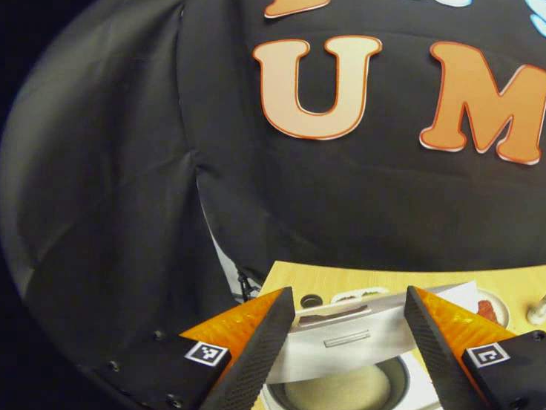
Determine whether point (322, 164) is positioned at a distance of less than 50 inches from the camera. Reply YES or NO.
YES
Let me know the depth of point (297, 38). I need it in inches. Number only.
16.6
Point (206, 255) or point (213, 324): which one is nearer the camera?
point (213, 324)
